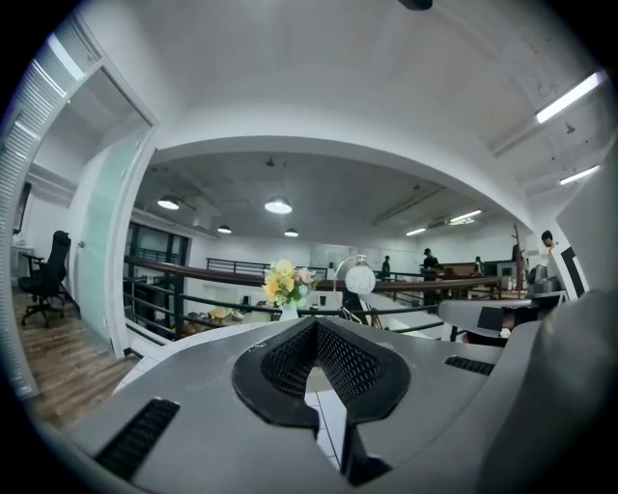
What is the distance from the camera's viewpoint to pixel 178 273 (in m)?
0.890

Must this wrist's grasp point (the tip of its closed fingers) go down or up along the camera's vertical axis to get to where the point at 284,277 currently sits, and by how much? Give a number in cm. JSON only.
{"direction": "down", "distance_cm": 6.2}

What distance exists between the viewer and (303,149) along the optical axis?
1180mm

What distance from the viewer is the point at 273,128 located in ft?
3.456

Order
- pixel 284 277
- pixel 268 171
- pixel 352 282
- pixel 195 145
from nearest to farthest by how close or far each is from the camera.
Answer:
1. pixel 284 277
2. pixel 352 282
3. pixel 195 145
4. pixel 268 171

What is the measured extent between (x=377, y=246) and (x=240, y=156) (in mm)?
4672

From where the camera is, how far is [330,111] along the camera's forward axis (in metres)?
1.142

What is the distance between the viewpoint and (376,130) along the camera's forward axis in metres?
1.141

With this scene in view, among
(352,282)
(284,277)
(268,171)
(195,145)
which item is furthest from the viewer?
(268,171)

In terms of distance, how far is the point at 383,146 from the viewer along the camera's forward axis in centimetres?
111.5

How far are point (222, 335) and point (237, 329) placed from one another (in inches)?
3.35

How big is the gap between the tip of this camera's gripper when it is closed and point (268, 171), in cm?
326.4

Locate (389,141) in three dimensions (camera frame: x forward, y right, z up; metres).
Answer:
(1.134, 0.728, 1.000)

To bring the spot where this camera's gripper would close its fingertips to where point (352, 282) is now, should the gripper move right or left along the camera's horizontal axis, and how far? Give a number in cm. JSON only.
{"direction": "right", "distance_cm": 15.5}

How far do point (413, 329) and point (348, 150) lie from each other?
5.449ft

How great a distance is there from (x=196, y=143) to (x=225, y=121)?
354 mm

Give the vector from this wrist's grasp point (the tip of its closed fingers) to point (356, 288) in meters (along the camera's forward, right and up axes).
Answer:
(0.463, 0.169, -0.120)

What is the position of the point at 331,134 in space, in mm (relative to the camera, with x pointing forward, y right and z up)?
(1085, 158, 962)

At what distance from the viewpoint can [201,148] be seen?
1.059 meters

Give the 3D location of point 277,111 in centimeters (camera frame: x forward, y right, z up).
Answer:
(109.8, -34.5, 129.7)

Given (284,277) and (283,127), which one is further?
(283,127)

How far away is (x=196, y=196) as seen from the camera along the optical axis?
3.253m

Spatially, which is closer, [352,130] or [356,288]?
[356,288]

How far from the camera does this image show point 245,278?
92.7cm

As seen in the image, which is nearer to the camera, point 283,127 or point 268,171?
point 283,127

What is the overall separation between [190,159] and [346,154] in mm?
3075

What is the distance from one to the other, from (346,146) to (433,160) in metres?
0.982
